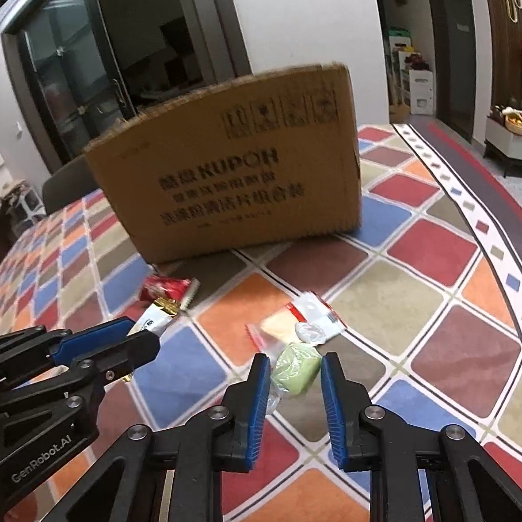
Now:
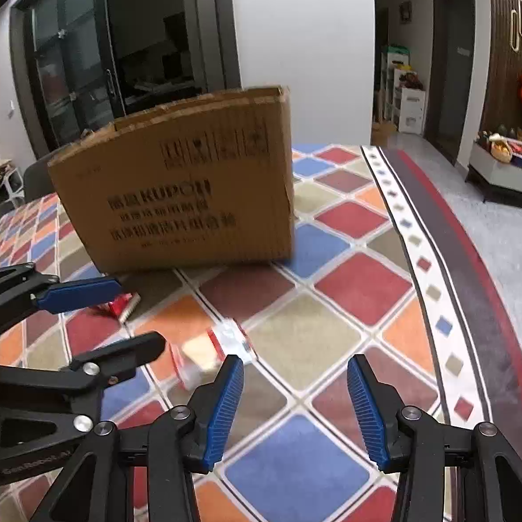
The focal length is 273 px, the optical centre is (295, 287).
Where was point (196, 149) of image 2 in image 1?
[261, 116]
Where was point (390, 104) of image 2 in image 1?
[399, 87]
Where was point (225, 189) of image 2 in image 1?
[293, 157]
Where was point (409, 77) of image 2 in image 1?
[414, 58]
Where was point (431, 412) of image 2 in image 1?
[518, 363]
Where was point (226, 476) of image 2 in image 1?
[330, 460]
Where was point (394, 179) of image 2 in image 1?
[433, 152]
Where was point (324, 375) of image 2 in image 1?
[418, 337]
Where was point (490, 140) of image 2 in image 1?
[504, 114]
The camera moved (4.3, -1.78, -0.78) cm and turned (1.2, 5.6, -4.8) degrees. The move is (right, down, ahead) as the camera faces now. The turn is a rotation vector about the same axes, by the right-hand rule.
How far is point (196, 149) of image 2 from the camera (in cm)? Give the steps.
In image 1: (261, 116)
Lens distortion: too large to triangulate
Estimated depth ≈ 17.1 cm
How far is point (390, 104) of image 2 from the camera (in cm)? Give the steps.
In image 1: (399, 87)
Lens distortion: too large to triangulate
Estimated depth ≈ 281.8 cm
